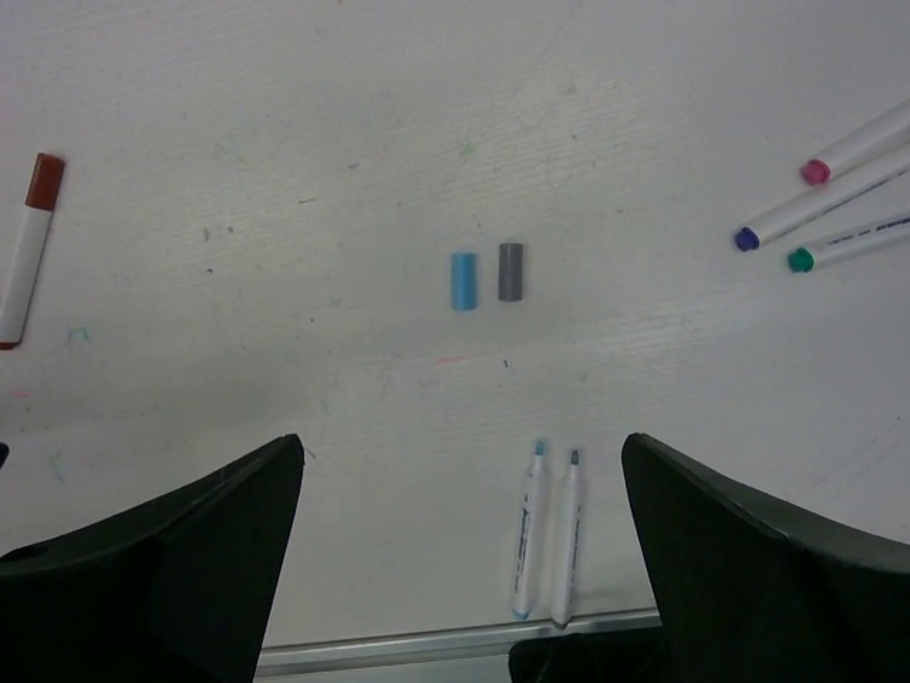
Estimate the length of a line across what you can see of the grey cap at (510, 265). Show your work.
Physical size ≈ 3.1 cm
Edge pixels: (510, 242), (510, 300)
Size in pixels = 300 − 242 = 58 px
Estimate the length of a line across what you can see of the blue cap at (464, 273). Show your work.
Physical size ≈ 3.0 cm
Edge pixels: (464, 252), (464, 309)
Size in pixels = 309 − 252 = 57 px
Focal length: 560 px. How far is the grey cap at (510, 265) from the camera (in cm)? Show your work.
Distance from the camera = focal length × physical size ÷ size in pixels = 560 × 3.1 ÷ 58 = 29.9 cm
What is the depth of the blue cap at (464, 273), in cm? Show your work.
Distance from the camera = focal length × physical size ÷ size in pixels = 560 × 3.0 ÷ 57 = 29.5 cm
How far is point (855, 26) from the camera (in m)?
0.262
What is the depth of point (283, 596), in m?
0.361
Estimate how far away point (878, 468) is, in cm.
30.4
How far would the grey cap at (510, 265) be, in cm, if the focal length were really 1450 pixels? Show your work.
Distance from the camera = focal length × physical size ÷ size in pixels = 1450 × 3.1 ÷ 58 = 77.5 cm
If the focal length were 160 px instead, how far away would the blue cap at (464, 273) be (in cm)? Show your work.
Distance from the camera = focal length × physical size ÷ size in pixels = 160 × 3.0 ÷ 57 = 8.4 cm
